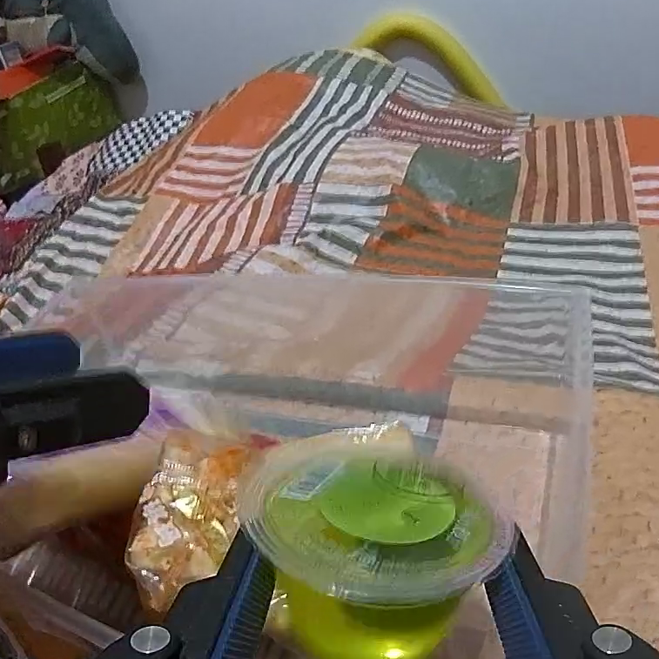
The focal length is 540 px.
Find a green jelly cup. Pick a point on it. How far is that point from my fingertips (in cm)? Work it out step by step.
Where the fingertips would meet: pixel (378, 557), depth ≈ 12.9 cm
Green jelly cup: pixel (378, 543), depth ≈ 10.3 cm
Forward = object depth - fingertip depth = 10.3 - 12.9 = -2.6 cm
Right of the fingertips ≈ 0.0 cm
Down from the fingertips ≈ -1.0 cm
Distance = √(forward² + right² + down²) = √((-2.6)² + 0.0² + (-1.0)²) = 2.8 cm
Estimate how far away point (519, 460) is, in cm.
21.9
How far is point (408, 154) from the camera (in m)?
0.504
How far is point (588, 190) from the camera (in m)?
0.479
